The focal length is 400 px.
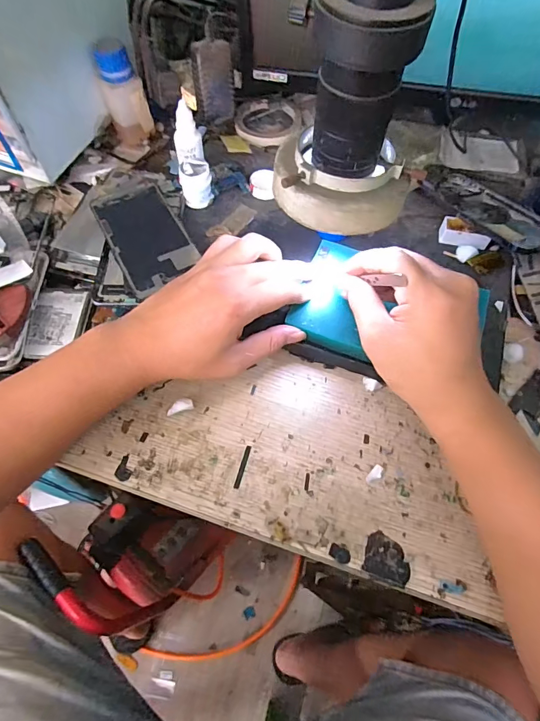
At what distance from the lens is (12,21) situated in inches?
14.43

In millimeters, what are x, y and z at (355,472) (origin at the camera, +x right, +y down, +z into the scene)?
(71, 93, 336)

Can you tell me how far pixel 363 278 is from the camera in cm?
32.0

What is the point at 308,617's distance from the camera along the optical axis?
35.88 inches

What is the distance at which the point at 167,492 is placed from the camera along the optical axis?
0.326 metres

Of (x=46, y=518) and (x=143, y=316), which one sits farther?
(x=46, y=518)

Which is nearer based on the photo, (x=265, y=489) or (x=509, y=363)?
(x=265, y=489)

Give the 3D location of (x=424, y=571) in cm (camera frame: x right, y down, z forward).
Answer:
(11.5, 15.7, 30.1)

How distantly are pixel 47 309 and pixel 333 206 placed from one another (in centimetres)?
29.8

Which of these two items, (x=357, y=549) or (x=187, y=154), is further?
(x=187, y=154)

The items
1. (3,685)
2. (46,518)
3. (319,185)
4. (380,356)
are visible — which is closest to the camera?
(319,185)

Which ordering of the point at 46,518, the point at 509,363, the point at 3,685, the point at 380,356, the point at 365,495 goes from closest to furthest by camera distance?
the point at 380,356 → the point at 365,495 → the point at 509,363 → the point at 3,685 → the point at 46,518

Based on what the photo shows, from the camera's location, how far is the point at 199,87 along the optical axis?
421 mm

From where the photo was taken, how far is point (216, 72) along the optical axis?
415 mm

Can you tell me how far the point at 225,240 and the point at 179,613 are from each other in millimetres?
881

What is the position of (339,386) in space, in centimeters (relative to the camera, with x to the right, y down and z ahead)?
(6.4, 2.4, 37.3)

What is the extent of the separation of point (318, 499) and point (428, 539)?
8.8 centimetres

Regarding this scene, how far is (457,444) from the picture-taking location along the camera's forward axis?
0.276m

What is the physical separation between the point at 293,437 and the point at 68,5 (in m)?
0.483

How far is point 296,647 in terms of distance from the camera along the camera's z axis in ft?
2.565

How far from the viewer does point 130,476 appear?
332 millimetres

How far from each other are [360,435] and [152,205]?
31.7 cm

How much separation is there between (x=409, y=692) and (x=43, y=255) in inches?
24.85
